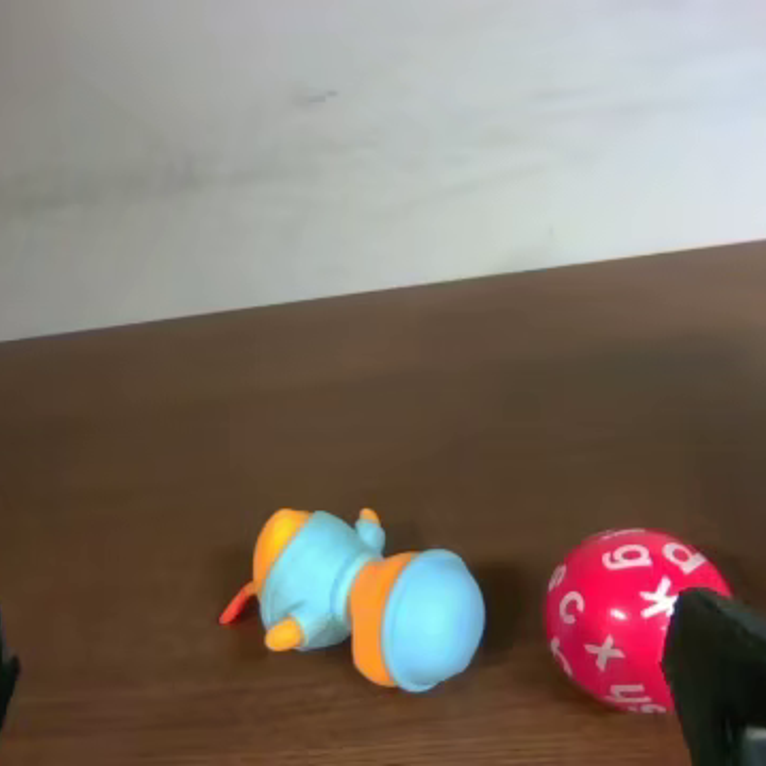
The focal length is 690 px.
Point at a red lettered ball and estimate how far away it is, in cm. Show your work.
Location: (635, 618)
Edge pixels: (588, 690), (667, 532)
Span in the image = √((667 - 588)² + (690 - 532)²) = 177 px
Physical span ≈ 6.3 cm
Depth = focal length · physical span / span in the image = 690 · 6.3 / 177 = 24.6 cm
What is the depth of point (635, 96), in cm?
54.1
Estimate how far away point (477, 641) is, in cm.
26.5
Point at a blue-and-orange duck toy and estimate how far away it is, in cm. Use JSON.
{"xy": [364, 607], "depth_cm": 26.5}
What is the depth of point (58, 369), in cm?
58.2
